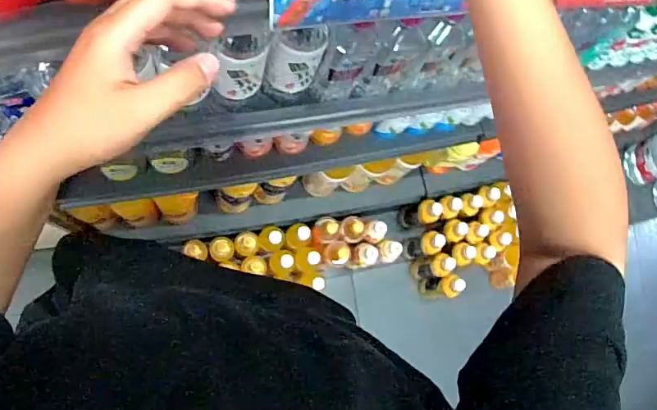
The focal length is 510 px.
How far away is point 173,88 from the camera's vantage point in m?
0.242

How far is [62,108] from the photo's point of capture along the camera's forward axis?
0.236m

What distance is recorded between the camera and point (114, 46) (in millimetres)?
231

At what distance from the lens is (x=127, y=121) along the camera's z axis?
239 millimetres

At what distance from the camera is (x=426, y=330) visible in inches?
61.59
